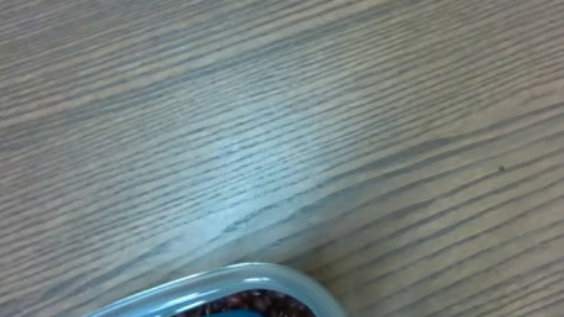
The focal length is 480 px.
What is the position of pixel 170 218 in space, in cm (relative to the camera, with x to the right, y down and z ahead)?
(-6.3, 3.4, 27.0)

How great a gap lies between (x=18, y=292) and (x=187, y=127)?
0.433 feet

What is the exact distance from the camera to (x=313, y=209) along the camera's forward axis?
268mm

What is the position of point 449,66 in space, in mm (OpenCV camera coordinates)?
(98, -54, 276)

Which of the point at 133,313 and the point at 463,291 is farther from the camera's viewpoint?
the point at 463,291

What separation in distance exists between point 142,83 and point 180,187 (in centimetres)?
6.4

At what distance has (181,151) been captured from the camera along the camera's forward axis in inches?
10.81

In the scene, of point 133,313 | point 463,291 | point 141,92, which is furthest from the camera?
point 141,92

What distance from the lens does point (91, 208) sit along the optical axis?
0.272 metres

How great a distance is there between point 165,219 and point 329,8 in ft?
0.509

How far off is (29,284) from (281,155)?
158 mm

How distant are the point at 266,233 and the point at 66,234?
4.44 inches

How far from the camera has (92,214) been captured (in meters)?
0.271

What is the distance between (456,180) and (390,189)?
1.52 inches

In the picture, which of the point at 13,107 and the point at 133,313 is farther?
the point at 13,107

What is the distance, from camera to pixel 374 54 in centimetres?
27.9

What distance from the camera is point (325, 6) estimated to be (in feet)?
0.929

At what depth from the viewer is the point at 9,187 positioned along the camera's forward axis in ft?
0.901

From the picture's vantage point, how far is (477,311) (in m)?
0.257

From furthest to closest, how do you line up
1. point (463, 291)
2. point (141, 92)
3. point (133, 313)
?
point (141, 92) → point (463, 291) → point (133, 313)

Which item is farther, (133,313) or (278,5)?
(278,5)

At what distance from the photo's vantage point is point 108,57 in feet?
0.928

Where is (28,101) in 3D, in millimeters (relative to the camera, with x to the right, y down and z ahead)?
(-145, -32, 281)
